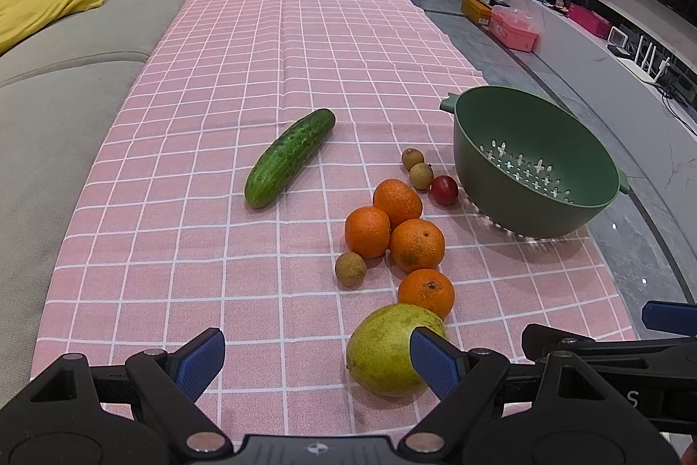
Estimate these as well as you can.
If you moved straight from the lens to each object at the same pace, which trip, to the long green cucumber or the pear, would be quicker?
Answer:
the pear
In a horizontally flipped copy of this photo, which side of the long green cucumber would the red tomato at (x=443, y=187) be on: left or right?
Answer:
left
Suppose a depth sensor's output is colored so far things are bright and near things are dark. Which of the red tomato at (x=443, y=187) or the pear shows up darker?
Answer:
the pear
Turned a quarter turn clockwise, would the long green cucumber sit above the red tomato at (x=443, y=187) in the picture?
Answer:
yes
